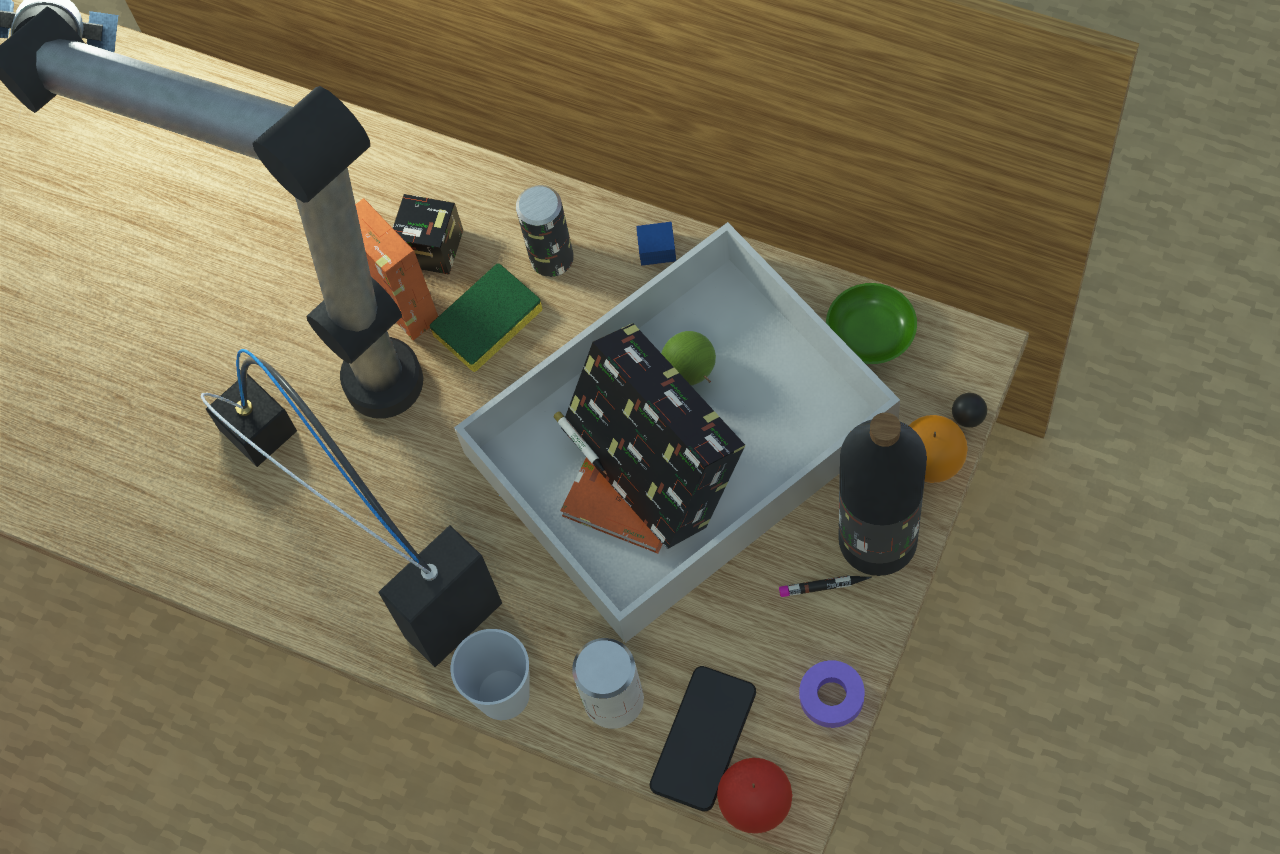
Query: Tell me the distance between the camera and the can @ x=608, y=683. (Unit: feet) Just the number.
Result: 7.2
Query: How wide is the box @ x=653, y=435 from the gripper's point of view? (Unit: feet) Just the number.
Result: 0.7
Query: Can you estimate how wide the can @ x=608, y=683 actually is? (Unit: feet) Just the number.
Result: 0.2
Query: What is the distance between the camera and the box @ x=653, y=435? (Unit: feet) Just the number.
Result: 7.5
